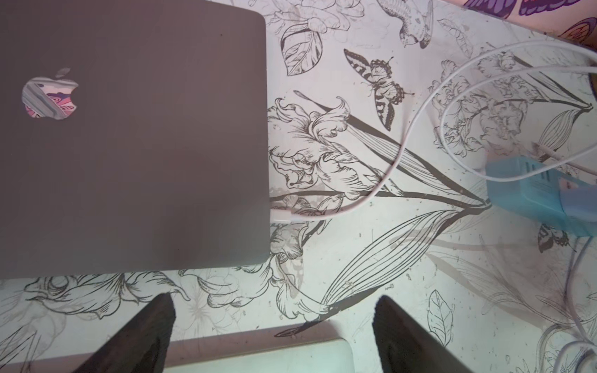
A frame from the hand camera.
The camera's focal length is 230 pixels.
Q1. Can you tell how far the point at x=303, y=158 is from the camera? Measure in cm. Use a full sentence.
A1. The point at x=303, y=158 sits 21.6 cm from the camera.

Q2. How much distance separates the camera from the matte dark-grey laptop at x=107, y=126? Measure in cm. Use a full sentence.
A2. From the lens, the matte dark-grey laptop at x=107, y=126 is about 15.1 cm away.

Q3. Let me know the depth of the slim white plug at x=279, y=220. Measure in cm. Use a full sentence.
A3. The slim white plug at x=279, y=220 appears at a camera distance of 19.4 cm.

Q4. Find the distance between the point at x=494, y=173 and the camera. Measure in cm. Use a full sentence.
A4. The depth of the point at x=494, y=173 is 29.1 cm.

